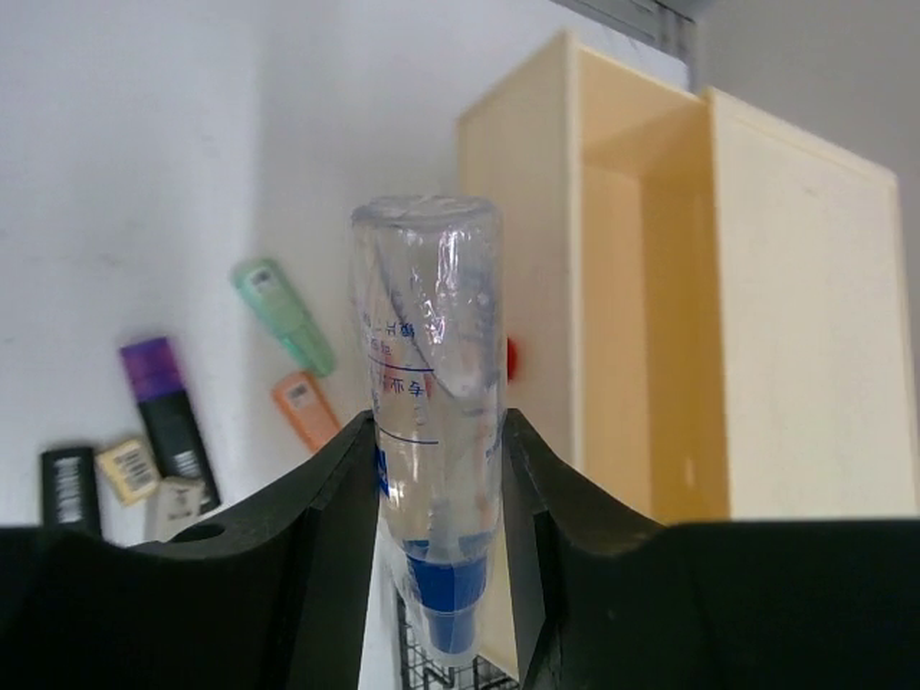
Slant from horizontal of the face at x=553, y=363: 87 degrees
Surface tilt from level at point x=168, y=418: 3 degrees
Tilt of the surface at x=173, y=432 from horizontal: 5 degrees
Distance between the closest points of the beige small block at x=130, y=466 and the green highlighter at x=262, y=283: 3.8 inches
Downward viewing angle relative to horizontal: 58 degrees
